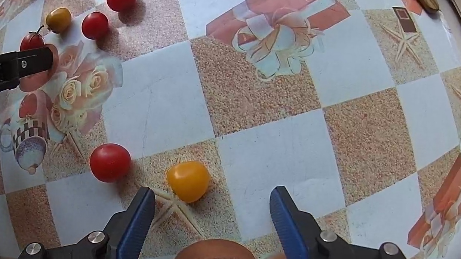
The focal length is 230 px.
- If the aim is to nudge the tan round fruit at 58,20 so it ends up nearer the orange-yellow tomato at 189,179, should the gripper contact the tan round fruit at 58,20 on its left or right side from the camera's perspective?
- left
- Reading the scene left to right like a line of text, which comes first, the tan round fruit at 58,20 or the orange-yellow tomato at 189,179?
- the tan round fruit
